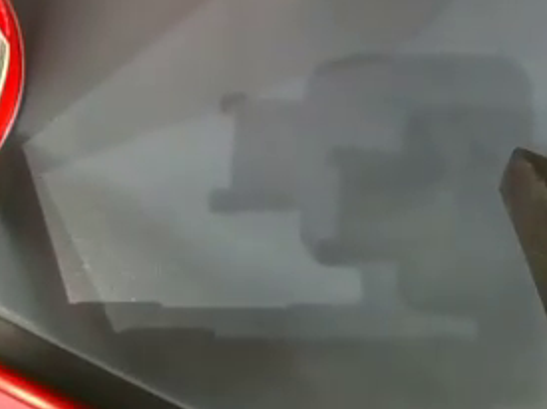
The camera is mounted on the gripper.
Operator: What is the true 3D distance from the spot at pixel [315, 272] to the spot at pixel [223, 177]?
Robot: 2.7 cm.
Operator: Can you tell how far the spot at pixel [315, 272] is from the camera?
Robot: 13.6 cm.
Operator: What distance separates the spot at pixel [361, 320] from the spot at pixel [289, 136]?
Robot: 4.1 cm.
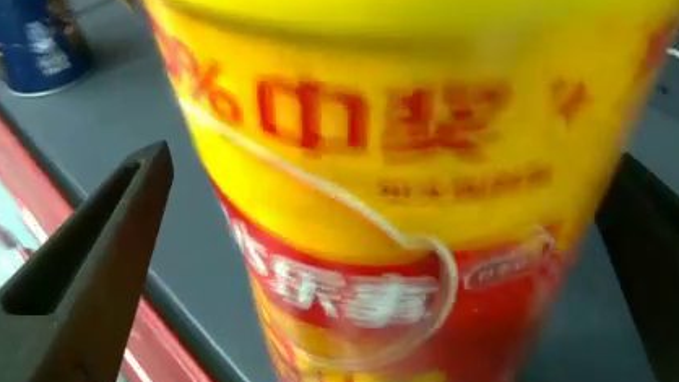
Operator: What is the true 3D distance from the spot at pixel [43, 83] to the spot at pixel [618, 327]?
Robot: 37.3 cm.
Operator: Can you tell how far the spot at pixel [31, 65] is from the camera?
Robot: 35.0 cm.
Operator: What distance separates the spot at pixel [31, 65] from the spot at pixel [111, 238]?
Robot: 31.9 cm.
